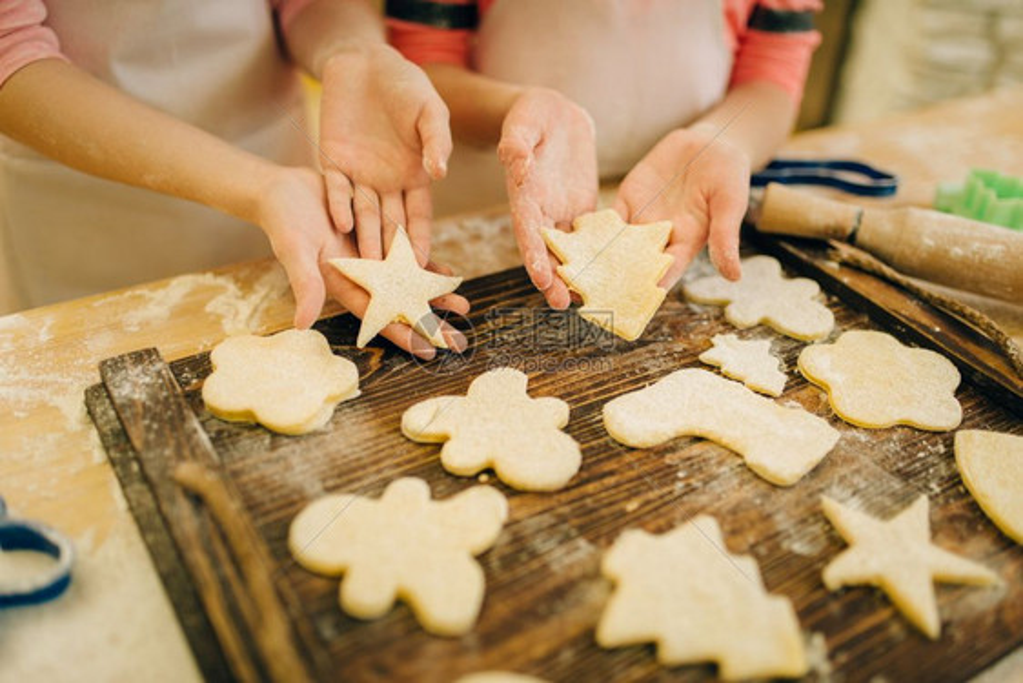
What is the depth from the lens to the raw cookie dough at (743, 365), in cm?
45.7
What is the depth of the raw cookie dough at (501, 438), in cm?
40.7
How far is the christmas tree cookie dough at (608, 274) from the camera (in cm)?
47.9
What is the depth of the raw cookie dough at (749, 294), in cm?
50.0
